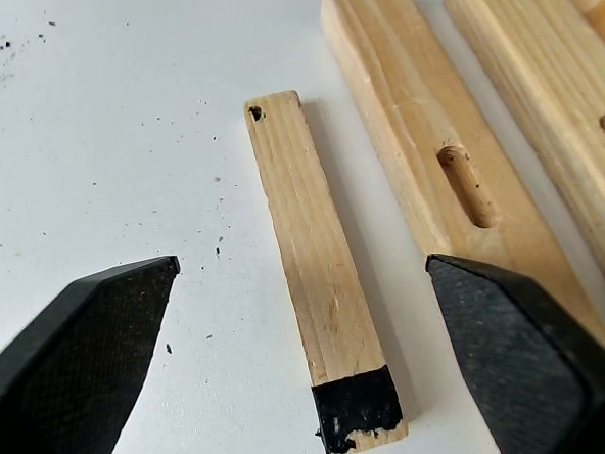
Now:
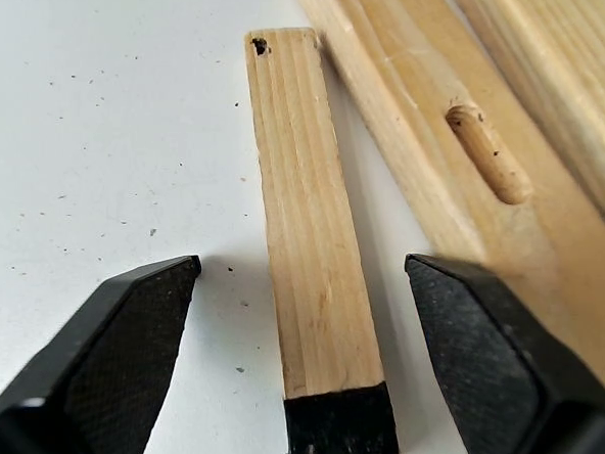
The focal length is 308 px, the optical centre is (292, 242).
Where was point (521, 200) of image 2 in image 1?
[493, 224]
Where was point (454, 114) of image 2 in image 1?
[447, 151]
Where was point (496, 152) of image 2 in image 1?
[477, 185]
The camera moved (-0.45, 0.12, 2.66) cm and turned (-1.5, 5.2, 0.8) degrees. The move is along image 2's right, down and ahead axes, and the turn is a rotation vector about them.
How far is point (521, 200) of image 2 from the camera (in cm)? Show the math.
In image 1: (493, 224)
Lens distortion: small
Without the rotation = (493, 224) rotated by (1.5, -5.2, -0.8) degrees = (455, 215)
Disparity in x = 455 - 521 = -66 px
Pixels from centre = 455 - 292 = 163 px
Depth = (focal length * move right - pixels from centre * move ahead) / disparity = (308 * (-0.45) - 163 * 2.66) / (-66) = (-138.6 - 433.58) / (-66) = -572.18 / (-66) = 8.7 cm
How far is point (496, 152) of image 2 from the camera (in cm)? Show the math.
In image 1: (477, 185)
Lens distortion: small
Without the rotation = (477, 185) rotated by (1.5, -5.2, -0.8) degrees = (441, 177)
Disparity in x = 441 - 496 = -55 px
Pixels from centre = 441 - 292 = 149 px
Depth = (focal length * move right - pixels from centre * move ahead) / disparity = (308 * (-0.45) - 149 * 2.66) / (-55) = (-138.6 - 396.34) / (-55) = -534.94 / (-55) = 9.7 cm
